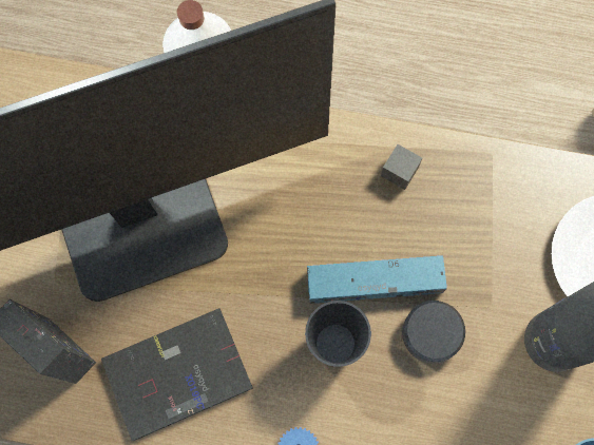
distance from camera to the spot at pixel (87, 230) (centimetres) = 123.1
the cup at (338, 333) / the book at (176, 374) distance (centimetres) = 23.1
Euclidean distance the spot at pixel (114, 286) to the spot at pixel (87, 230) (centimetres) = 9.3
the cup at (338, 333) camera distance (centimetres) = 119.3
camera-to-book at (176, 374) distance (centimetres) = 117.3
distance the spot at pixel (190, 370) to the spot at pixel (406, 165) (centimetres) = 42.1
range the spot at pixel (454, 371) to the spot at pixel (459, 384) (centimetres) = 1.9
